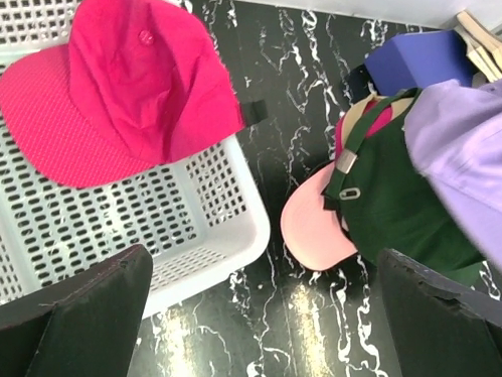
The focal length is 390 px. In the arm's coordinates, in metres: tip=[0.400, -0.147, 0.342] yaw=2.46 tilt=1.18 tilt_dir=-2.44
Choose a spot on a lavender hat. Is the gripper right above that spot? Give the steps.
Lavender hat: pixel (501, 147)
Where the gripper would land: (162, 286)
Error right in the picture ≈ 0.197 m
Error up in the picture ≈ 0.093 m
Picture right, in the arm's axes = (cos(yaw), sin(yaw)) = (cos(2.46), sin(2.46)) = (-0.777, 0.630)
Picture up, in the arm's axes = (-sin(yaw), cos(yaw)) = (-0.630, -0.777)
Move = error right × picture right + error up × picture up = 0.197 × (-0.777, 0.630) + 0.093 × (-0.630, -0.777) = (-0.212, 0.052) m
New position = tip + move = (0.400, -0.147) + (-0.212, 0.052) = (0.188, -0.095) m
Distance to move = √((-0.212)² + 0.052²) = 0.218 m
Lined up (within 0.02 m)? 0.218 ≥ 0.02, so no
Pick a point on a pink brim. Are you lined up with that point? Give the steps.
Pink brim: pixel (53, 135)
Where the gripper would land: (162, 286)
Error right in the picture ≈ -0.111 m
Error up in the picture ≈ 0.152 m
Picture right, in the arm's axes = (cos(yaw), sin(yaw)) = (cos(2.46), sin(2.46)) = (-0.777, 0.630)
Picture up, in the arm's axes = (-sin(yaw), cos(yaw)) = (-0.630, -0.777)
Move = error right × picture right + error up × picture up = -0.111 × (-0.777, 0.630) + 0.152 × (-0.630, -0.777) = (-0.010, -0.188) m
New position = tip + move = (0.400, -0.147) + (-0.010, -0.188) = (0.390, -0.335) m
Distance to move = √((-0.010)² + (-0.188)²) = 0.188 m
Lined up (within 0.02 m)? 0.188 ≥ 0.02, so no
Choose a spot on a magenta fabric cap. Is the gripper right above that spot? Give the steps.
Magenta fabric cap: pixel (114, 104)
Where the gripper would land: (162, 286)
Error right in the picture ≈ -0.058 m
Error up in the picture ≈ 0.183 m
Picture right, in the arm's axes = (cos(yaw), sin(yaw)) = (cos(2.46), sin(2.46)) = (-0.777, 0.630)
Picture up, in the arm's axes = (-sin(yaw), cos(yaw)) = (-0.630, -0.777)
Move = error right × picture right + error up × picture up = -0.058 × (-0.777, 0.630) + 0.183 × (-0.630, -0.777) = (-0.070, -0.179) m
New position = tip + move = (0.400, -0.147) + (-0.070, -0.179) = (0.330, -0.326) m
Distance to move = √((-0.070)² + (-0.179)²) = 0.192 m
Lined up (within 0.02 m)? 0.192 ≥ 0.02, so no
